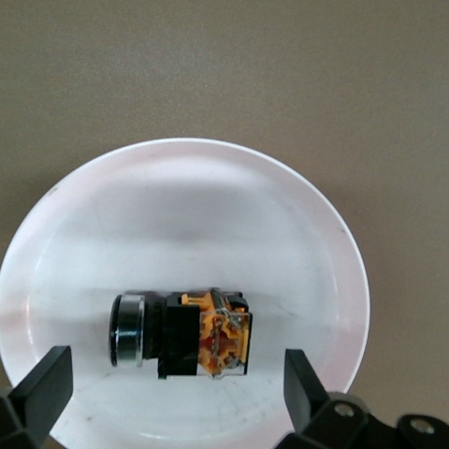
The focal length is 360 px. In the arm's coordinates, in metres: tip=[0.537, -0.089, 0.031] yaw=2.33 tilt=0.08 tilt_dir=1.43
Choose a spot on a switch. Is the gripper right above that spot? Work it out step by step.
Switch: at (181, 334)
Spot straight below the gripper: (181, 350)
Offset right in the image ~ 0.001 m
Offset up in the image ~ 0.008 m
Image right, in the arm's axes = (cos(yaw), sin(yaw)) = (cos(2.33), sin(2.33)) = (-0.688, 0.725)
Image up, in the arm's axes = (-sin(yaw), cos(yaw)) = (-0.725, -0.688)
Move = offset right * image right + offset up * image up = 0.001 * (-0.688, 0.725) + 0.008 * (-0.725, -0.688) = (-0.006, -0.005) m
Goal = tip + move = (0.537, -0.089) + (-0.006, -0.005) = (0.531, -0.094) m
Length of the move = sqrt((-0.006)**2 + (-0.005)**2) = 0.008 m
Lined up (within 0.02 m)? 0.008 < 0.02, so yes
